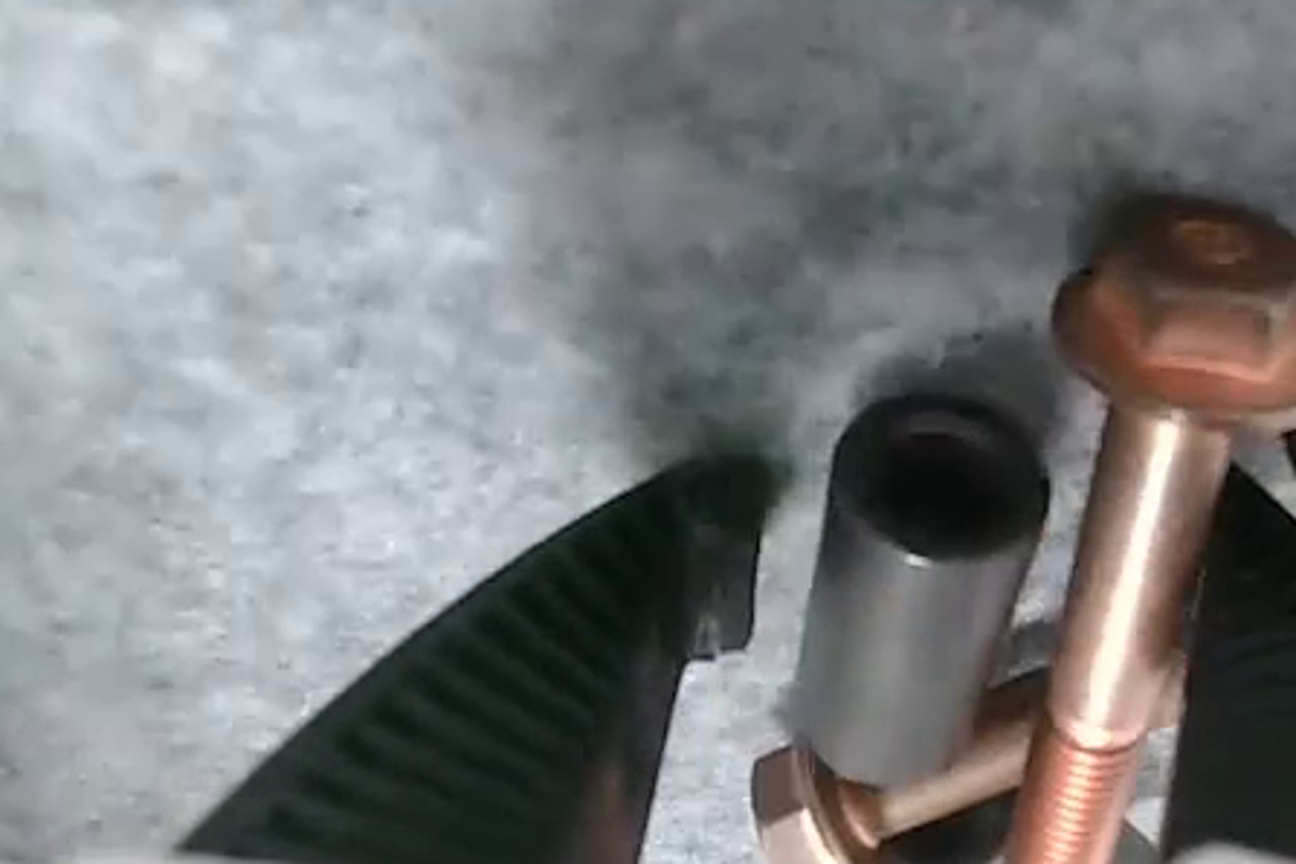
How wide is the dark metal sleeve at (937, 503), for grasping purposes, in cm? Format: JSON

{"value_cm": 1.6}

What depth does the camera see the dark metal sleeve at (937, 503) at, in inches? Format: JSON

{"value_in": 4.1}

